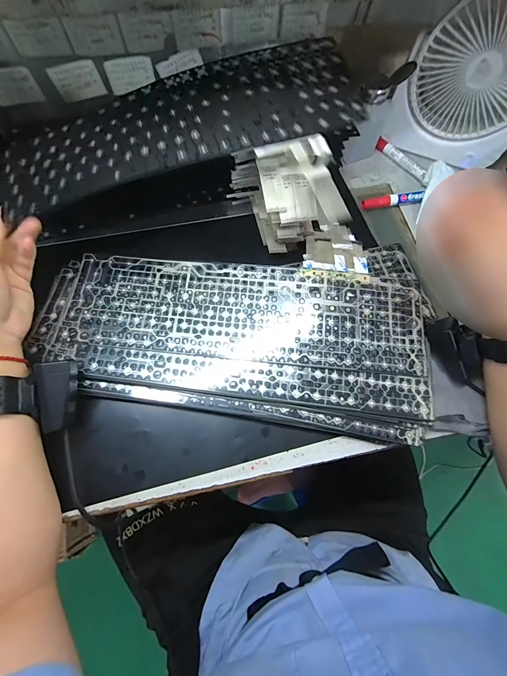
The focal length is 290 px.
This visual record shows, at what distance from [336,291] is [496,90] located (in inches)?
14.56

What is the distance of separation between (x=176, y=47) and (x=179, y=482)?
535mm

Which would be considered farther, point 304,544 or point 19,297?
point 304,544

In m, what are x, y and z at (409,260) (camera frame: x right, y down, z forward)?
(0.229, -0.114, 0.420)

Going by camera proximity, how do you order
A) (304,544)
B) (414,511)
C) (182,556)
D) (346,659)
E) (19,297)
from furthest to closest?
(414,511) → (182,556) → (304,544) → (19,297) → (346,659)

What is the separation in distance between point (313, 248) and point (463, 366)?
0.774 ft

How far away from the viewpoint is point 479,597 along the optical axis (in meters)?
1.03

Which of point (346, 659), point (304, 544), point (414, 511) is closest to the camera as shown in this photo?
point (346, 659)

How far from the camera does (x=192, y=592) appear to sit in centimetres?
44.8

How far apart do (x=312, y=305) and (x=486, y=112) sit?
1.322 feet

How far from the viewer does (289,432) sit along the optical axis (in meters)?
0.33

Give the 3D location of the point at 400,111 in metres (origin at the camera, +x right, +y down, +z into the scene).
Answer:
(0.235, -0.363, 0.459)

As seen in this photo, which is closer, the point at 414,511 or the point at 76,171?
the point at 76,171

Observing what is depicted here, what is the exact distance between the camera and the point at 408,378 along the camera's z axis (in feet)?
1.08

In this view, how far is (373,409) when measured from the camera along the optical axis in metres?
0.32

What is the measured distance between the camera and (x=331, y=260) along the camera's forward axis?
0.37m

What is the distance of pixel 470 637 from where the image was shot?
9.62 inches

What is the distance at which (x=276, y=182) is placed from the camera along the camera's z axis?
13.81 inches

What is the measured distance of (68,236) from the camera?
41.6 cm

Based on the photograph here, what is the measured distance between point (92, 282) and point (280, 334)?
245 millimetres

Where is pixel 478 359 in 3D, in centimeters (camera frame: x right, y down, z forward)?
(24.5, 2.3, 31.2)

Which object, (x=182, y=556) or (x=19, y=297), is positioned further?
(x=182, y=556)

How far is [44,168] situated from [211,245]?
0.23 meters
